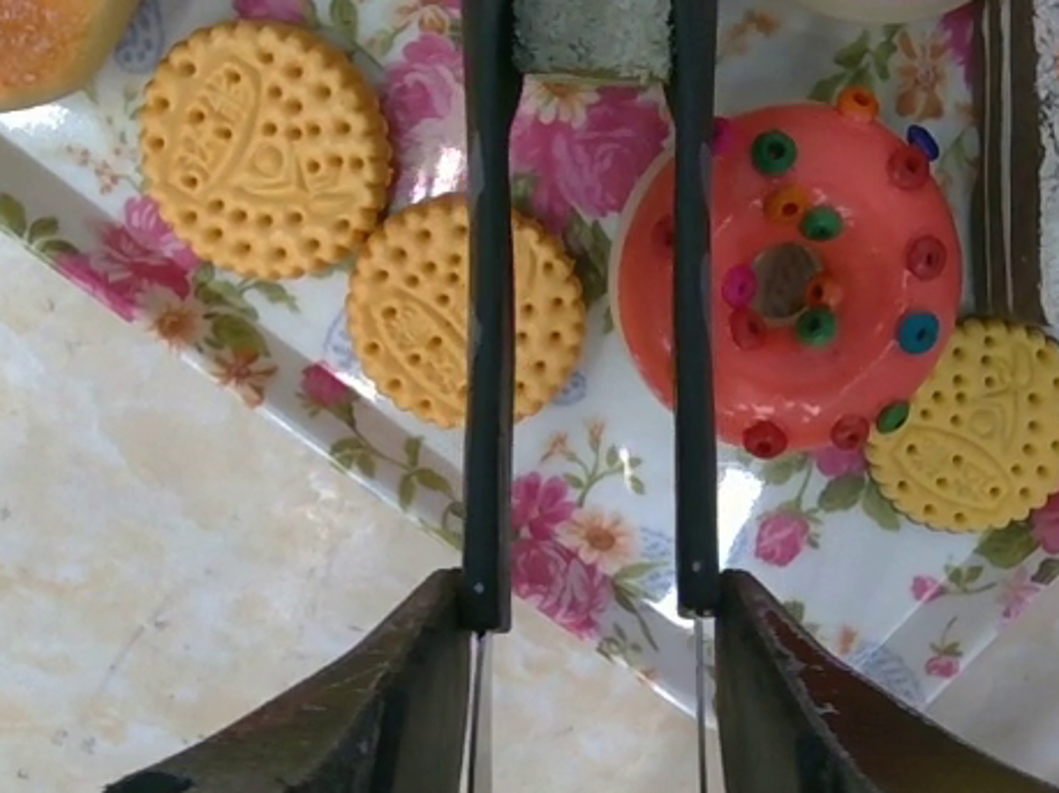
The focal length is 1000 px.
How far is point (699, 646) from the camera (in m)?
0.24
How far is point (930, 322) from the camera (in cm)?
18.2
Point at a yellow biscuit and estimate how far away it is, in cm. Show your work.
Location: (264, 137)
Edges: (257, 22), (273, 278)
Apparent span = sqrt((273 - 257)^2 + (278 - 22)^2) = 256 px
True span: about 4.7 cm
Distance from the camera = focal length * true span / apparent span = 1000 * 4.7 / 256 = 18.4 cm
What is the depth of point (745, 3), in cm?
19.5
